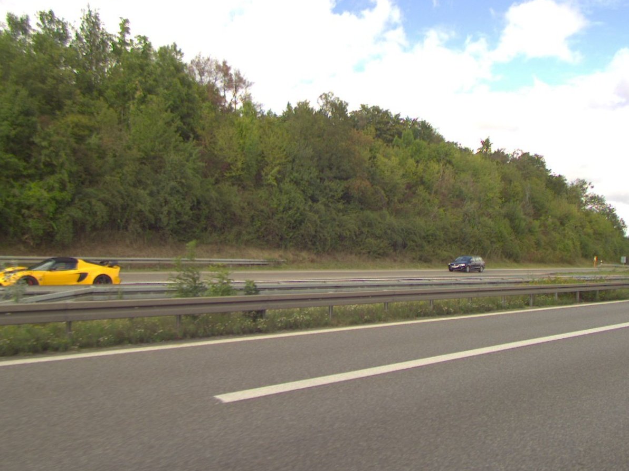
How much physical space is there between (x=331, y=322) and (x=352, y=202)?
40534 mm

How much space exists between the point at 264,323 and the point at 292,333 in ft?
2.30

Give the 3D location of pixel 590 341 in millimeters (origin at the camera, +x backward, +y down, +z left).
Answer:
(-10005, 1941, -5260)

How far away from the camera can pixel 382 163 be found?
66.9 metres

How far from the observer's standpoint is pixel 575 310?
1670 cm

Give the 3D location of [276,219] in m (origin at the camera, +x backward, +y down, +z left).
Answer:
(-42.68, -1.25, 3.13)

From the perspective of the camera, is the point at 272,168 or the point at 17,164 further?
the point at 272,168

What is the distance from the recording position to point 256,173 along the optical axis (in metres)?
47.5

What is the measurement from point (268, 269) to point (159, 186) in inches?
364

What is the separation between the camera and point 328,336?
10.2 m

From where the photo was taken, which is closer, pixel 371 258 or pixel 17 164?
pixel 17 164

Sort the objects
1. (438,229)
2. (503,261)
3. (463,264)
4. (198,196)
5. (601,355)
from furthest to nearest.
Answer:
(503,261)
(438,229)
(463,264)
(198,196)
(601,355)

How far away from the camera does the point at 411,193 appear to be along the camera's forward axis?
65725 millimetres

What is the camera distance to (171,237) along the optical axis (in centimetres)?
3554

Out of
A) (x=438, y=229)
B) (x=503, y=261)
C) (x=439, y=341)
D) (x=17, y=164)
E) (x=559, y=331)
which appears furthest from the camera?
(x=503, y=261)

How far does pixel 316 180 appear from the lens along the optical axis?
47.2 meters

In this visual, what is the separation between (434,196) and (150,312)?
2566 inches

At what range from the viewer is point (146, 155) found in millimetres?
39494

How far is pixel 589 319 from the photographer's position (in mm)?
14220

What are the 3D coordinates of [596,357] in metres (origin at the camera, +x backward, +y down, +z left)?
(-8.21, 1.85, -4.41)

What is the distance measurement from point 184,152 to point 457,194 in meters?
49.0

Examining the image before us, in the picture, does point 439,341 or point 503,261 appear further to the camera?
point 503,261

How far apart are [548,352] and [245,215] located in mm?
33638
